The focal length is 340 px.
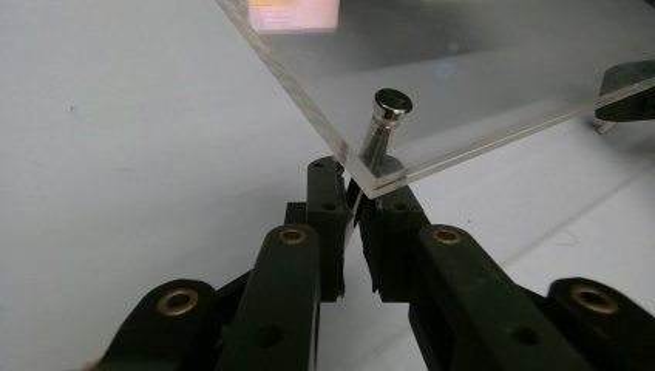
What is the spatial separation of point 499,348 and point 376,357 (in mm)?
71

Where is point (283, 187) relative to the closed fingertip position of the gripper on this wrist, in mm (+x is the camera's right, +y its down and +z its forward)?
(-27, -1, 18)

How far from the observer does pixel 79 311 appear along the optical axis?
9.2 cm

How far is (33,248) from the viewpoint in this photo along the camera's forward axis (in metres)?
0.10

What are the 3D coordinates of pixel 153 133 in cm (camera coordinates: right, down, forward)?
(-6.5, -2.0, 12.5)

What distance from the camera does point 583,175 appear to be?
0.19m

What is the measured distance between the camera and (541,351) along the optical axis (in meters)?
0.05

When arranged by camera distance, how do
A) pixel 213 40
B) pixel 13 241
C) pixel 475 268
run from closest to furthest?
pixel 475 268
pixel 13 241
pixel 213 40

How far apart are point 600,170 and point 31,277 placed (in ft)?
0.89

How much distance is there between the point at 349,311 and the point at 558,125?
7.42 inches

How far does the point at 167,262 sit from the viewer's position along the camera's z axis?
10.4 cm

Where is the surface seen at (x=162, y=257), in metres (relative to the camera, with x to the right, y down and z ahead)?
(-0.052, 0.022, 0.105)

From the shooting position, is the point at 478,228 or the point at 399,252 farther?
the point at 478,228

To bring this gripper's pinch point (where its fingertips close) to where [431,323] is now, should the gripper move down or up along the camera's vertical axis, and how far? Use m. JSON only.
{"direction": "down", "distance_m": 0.027}

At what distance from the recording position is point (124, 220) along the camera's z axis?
107mm

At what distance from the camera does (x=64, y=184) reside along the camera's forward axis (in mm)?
107

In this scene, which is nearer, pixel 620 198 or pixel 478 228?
pixel 478 228

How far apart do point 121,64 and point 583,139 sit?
0.853 feet

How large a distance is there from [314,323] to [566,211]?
6.84 inches

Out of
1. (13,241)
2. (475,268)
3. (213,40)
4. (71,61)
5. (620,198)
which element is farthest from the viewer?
(620,198)

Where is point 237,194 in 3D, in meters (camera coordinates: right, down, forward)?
(-0.033, 0.003, 0.123)

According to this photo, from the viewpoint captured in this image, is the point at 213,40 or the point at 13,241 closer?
the point at 13,241

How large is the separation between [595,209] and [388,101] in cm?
17.9

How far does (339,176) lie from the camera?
96mm

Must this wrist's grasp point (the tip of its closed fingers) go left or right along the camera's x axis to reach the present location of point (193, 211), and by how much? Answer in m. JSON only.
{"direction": "left", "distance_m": 0.056}

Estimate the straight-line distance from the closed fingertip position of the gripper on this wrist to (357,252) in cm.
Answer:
2.1

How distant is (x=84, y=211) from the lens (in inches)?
4.12
